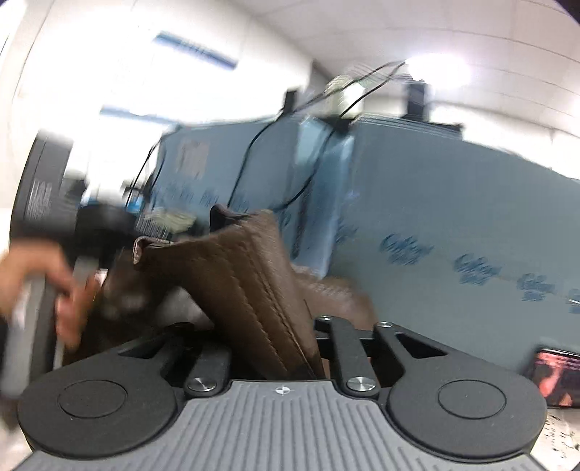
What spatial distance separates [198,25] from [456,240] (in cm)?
268.8

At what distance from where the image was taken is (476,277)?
23.6 centimetres

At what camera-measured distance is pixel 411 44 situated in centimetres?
200.4

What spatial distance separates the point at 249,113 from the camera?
8.502 ft

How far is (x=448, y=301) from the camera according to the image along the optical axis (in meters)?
0.25

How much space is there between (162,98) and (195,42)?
24.94 inches

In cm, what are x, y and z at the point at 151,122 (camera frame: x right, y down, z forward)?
(-110.5, -99.4, 191.0)

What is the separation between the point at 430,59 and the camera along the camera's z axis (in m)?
2.16

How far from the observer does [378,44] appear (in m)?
2.23

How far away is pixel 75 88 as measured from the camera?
1.31 m

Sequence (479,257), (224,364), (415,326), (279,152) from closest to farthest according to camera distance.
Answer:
(224,364), (479,257), (415,326), (279,152)

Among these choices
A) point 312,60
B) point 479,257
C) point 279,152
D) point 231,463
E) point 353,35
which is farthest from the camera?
point 312,60

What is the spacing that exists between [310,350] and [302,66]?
3.59 m

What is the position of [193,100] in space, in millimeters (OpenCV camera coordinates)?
(-816, -1271, 2103)

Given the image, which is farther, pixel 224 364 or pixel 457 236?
pixel 457 236

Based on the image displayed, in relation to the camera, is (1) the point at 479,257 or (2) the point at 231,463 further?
(1) the point at 479,257

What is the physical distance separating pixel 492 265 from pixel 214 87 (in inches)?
103.13

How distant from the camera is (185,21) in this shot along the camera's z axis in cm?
168.9

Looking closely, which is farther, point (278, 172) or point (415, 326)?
point (278, 172)

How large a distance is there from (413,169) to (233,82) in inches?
103.19

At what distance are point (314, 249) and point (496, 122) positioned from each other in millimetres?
4022

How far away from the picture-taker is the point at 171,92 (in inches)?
76.02

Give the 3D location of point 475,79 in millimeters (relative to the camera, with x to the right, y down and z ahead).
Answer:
(2257, -1895, 2135)
